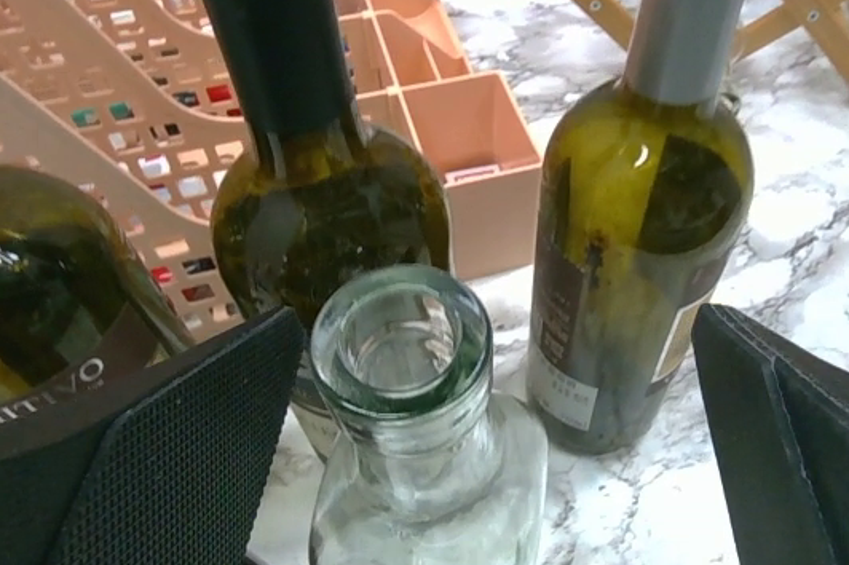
If a tool sits on the right side of the wine bottle seen at (648, 161) in the camera's view and pushes it sideways, will the wine bottle seen at (648, 161) move away from the gripper? Answer: no
Should someone behind the camera, looking the same way, grab the wine bottle seen at (648, 161) with their left or right hand to avoid reaching across their body? Answer: right
